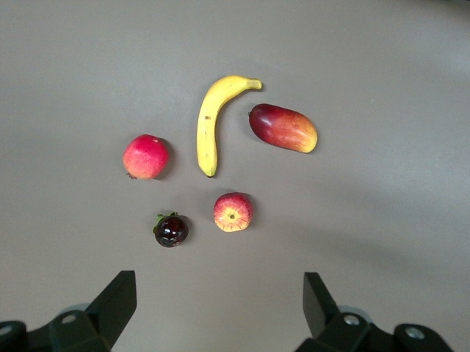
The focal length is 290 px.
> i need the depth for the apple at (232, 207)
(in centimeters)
48.0
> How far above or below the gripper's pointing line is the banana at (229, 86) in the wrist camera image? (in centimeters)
up 19.2
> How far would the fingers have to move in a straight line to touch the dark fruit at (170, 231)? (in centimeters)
36.7
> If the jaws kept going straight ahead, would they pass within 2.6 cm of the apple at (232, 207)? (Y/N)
Y
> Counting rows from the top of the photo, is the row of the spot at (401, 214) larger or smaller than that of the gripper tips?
smaller
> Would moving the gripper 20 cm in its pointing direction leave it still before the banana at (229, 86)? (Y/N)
Y
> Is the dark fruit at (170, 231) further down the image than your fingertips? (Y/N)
N
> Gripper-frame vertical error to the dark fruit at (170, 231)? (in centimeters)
down 6.2
